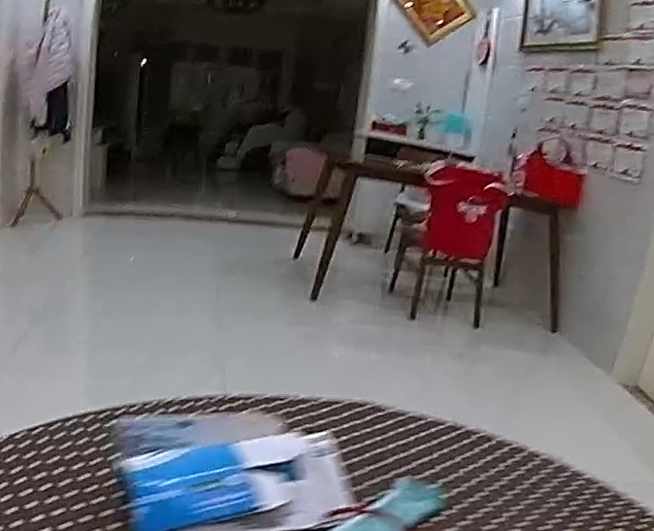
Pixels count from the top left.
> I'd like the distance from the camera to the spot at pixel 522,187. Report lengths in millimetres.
approximately 3386 mm
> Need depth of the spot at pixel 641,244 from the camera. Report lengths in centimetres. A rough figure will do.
approximately 270 cm
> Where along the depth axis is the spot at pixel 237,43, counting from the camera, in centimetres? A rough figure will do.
approximately 516 cm
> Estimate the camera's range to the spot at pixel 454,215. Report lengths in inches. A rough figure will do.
approximately 114 in
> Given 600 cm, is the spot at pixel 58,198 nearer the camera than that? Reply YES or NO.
YES
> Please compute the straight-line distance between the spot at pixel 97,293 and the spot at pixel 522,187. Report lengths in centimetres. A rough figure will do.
approximately 241 cm
